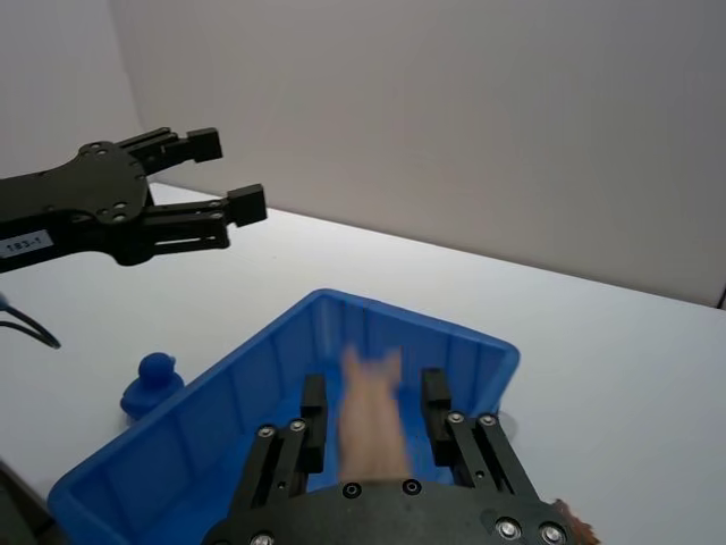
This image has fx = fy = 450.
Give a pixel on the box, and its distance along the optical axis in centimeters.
(244,392), 32.5 centimeters
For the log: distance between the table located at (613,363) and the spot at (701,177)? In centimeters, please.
20.7
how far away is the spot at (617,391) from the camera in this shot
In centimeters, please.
36.8
